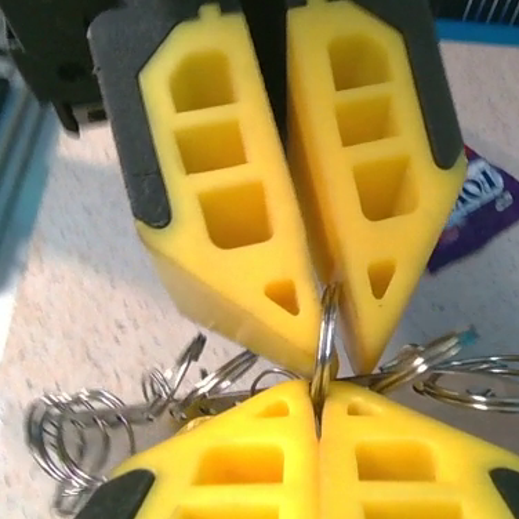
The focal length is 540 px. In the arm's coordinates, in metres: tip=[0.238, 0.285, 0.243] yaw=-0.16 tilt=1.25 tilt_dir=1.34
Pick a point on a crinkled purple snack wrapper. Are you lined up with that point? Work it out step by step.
Crinkled purple snack wrapper: at (494, 200)
Where the gripper would land, going straight down: (319, 410)
Error right in the picture ~ 0.194 m
Error up in the picture ~ 0.289 m
Picture right, in the arm's axes = (cos(yaw), sin(yaw)) = (cos(-0.16), sin(-0.16)) = (0.987, -0.159)
Picture up, in the arm's axes = (-sin(yaw), cos(yaw)) = (0.159, 0.987)
Move = error right * picture right + error up * picture up = 0.194 * (0.987, -0.159) + 0.289 * (0.159, 0.987) = (0.237, 0.254) m
Target = tip + move = (0.238, 0.285) + (0.237, 0.254) = (0.475, 0.539) m
Length of the move = sqrt(0.237**2 + 0.254**2) = 0.347 m
Lined up (within 0.02 m)? 0.347 >= 0.02, so no
